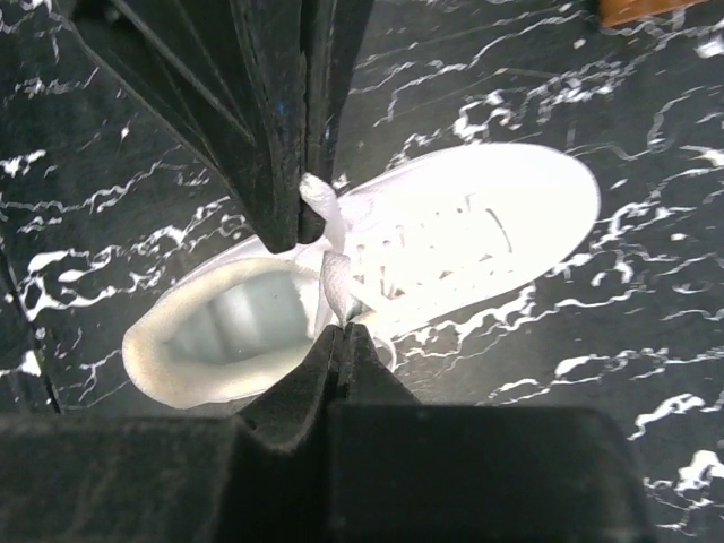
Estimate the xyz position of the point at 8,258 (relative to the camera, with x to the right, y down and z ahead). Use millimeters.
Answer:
(-228, -8, 318)

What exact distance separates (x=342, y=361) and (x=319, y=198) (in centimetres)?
4.7

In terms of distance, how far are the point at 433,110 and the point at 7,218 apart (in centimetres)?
28.9

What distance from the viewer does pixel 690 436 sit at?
353 millimetres

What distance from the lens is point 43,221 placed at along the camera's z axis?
1.048ft

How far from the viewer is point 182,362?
0.772 ft

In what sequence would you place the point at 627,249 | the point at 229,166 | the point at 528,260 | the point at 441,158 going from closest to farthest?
the point at 229,166 → the point at 528,260 → the point at 441,158 → the point at 627,249

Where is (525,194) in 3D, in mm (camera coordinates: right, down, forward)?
(95, -45, 283)

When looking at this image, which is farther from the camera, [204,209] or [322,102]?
[204,209]

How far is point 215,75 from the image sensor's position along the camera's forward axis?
11.6 cm

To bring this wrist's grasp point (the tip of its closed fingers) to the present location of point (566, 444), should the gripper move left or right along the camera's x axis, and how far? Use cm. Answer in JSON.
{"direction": "right", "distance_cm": 1.9}

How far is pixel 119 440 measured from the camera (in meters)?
0.03

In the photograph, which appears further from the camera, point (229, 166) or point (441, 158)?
point (441, 158)

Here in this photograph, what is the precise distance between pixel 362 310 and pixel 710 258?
284 millimetres

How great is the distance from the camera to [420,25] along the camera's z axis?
0.33 meters

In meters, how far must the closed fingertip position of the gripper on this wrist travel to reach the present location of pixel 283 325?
0.14

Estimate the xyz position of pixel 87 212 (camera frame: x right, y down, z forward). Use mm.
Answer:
(-179, -39, 321)

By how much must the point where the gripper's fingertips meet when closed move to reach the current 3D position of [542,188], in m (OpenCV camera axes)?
(0.111, -0.068, 0.137)

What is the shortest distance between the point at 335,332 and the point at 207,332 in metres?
0.15

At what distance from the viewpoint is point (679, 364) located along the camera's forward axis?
13.85 inches

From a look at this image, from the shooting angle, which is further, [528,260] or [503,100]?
[503,100]

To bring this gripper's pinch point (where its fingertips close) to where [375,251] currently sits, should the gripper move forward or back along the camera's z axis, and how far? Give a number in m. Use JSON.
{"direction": "forward", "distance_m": 0.089}

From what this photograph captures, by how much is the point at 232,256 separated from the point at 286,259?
3.1 cm

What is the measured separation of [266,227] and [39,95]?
27.5 centimetres

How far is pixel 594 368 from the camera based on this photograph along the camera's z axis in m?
0.35

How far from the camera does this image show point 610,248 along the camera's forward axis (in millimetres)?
346

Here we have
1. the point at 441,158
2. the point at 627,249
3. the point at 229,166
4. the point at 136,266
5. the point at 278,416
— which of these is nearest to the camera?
the point at 278,416
